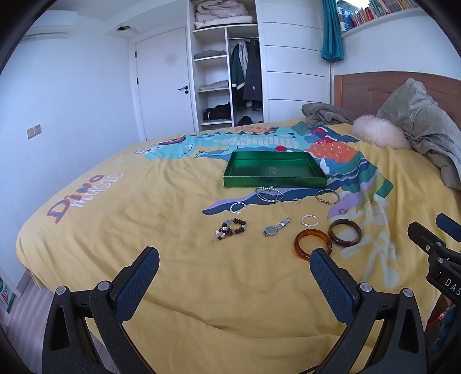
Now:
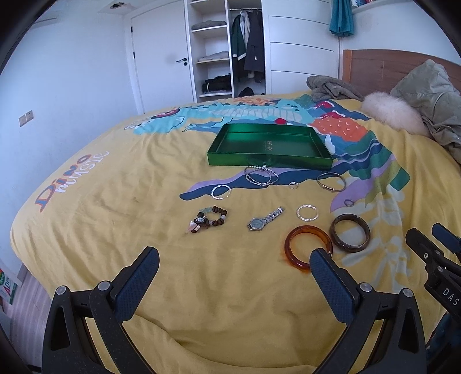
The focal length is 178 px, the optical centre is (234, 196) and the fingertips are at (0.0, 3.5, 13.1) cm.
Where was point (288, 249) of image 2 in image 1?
[297, 247]
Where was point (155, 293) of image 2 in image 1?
[191, 289]
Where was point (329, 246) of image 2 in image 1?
[329, 243]
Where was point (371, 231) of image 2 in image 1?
[362, 230]
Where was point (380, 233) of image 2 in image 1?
[370, 232]
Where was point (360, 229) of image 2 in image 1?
[352, 230]
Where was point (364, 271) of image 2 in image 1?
[359, 261]
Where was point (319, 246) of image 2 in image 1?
[320, 245]
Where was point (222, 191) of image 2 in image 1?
[239, 207]
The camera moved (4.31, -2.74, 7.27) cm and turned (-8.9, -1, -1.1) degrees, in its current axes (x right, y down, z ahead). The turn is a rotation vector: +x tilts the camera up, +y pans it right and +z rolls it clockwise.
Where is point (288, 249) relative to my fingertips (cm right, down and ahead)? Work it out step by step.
Match in image 1: (297, 247)
Lens distortion: small
With the camera's turn undone = (297, 247) rotated by (8.9, 1, 1.1) degrees = (298, 220)
Parallax in y = 220 - 249 = -29 px
Pixels from centre = 220 - 196 = 24 px
Depth = (focal length * move down - pixels from centre * move ahead) / parallax = (178 * (-2.74) - 24 * 7.27) / (-29) = (-487.72 - 174.48) / (-29) = -662.2 / (-29) = 22.8 cm
Right of the camera ≈ 7.4 cm
Down from the camera ≈ 7.4 cm
From the fingertips = (right, down, depth) - fingertips = (7.4, 7.4, 22.8) - (0.0, 3.5, 13.1) = (7.4, 3.9, 9.7) cm
Would the fingertips close on that exact spot? no
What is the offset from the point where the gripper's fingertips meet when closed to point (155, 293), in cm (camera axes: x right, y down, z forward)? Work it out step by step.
Match in image 1: (191, 289)
Lens distortion: too large to triangulate
Estimated depth ≈ 20.5 cm
Right of the camera ≈ -11.1 cm
Down from the camera ≈ 13.7 cm
From the fingertips = (right, down, depth) - fingertips = (-11.1, 13.7, 20.5) - (0.0, 3.5, 13.1) = (-11.1, 10.2, 7.4) cm
Would the fingertips close on that exact spot? no
